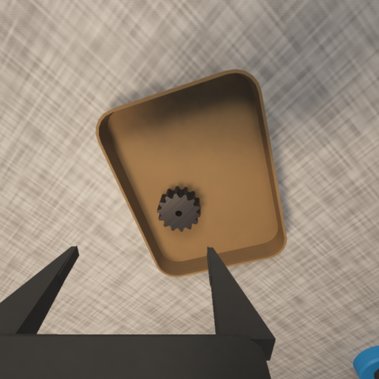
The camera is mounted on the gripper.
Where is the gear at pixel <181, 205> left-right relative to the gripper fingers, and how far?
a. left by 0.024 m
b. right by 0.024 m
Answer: b
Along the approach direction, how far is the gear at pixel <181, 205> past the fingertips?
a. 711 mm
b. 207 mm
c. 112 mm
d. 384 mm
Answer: c
